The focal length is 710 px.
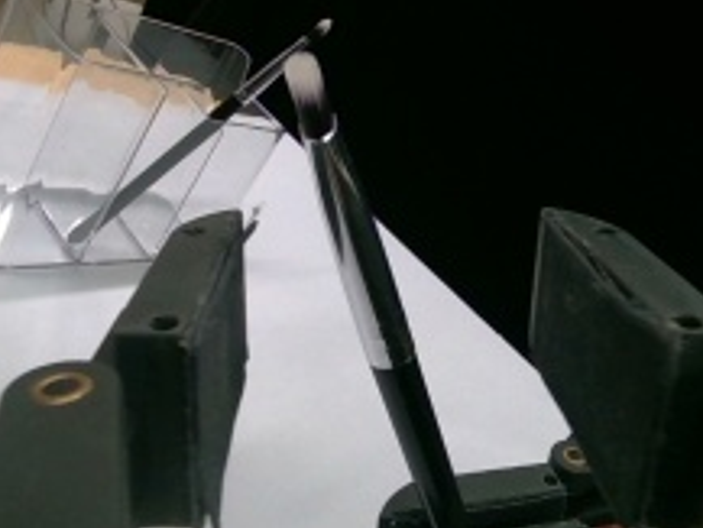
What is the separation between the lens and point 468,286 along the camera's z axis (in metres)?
1.183

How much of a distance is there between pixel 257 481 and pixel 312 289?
0.526ft

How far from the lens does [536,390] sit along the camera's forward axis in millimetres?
483

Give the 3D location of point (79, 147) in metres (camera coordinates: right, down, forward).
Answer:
(-0.106, -0.045, 0.266)

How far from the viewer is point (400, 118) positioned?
1236 mm

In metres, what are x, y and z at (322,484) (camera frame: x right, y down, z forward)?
(-0.012, 0.091, 0.295)

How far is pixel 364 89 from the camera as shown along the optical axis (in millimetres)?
1271

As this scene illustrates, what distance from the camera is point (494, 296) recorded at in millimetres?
1163

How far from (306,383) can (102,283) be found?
0.349ft

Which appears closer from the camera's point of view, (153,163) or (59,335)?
(59,335)

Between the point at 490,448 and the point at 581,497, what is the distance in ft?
0.773

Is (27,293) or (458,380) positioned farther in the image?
(458,380)

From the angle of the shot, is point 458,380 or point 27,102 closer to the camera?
point 27,102

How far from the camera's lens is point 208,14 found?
4.598 ft

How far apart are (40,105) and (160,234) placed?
96mm

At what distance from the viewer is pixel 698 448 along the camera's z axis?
7.6cm

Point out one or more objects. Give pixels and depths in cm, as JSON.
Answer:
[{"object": "brush", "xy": [361, 260], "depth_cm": 10.1}]

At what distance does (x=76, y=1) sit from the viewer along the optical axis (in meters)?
0.282
